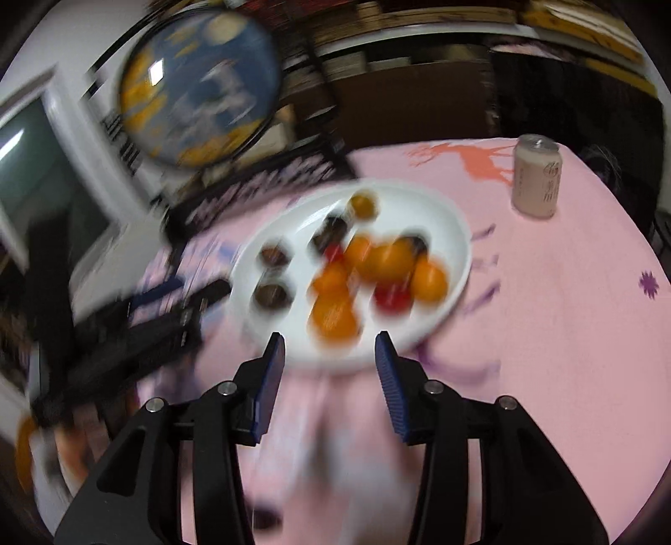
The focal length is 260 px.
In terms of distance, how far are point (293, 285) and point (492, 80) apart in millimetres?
961

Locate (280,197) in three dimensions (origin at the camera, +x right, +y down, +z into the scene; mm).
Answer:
(-95, -139, 452)

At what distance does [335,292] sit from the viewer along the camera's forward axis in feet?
0.70

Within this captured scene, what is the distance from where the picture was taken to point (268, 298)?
0.804ft

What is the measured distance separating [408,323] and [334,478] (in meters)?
0.13

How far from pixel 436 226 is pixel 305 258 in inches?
6.12

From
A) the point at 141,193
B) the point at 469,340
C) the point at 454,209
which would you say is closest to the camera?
the point at 469,340

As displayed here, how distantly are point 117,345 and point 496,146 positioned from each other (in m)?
0.58

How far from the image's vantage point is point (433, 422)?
6.4cm

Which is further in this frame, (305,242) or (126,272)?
(126,272)

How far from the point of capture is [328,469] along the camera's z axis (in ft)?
0.48

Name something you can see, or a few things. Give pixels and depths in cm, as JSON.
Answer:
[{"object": "pale can", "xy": [537, 176], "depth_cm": 20.0}, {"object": "plate", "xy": [445, 218], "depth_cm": 25.1}]

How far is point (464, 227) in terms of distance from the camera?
0.22 m

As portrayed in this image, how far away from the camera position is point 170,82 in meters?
0.27

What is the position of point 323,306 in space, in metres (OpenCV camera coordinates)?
(-0.007, 0.025, 0.199)

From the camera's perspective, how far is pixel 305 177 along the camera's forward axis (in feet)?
1.41

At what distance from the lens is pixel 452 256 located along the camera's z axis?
22.1 cm

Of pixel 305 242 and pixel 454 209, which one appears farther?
pixel 305 242
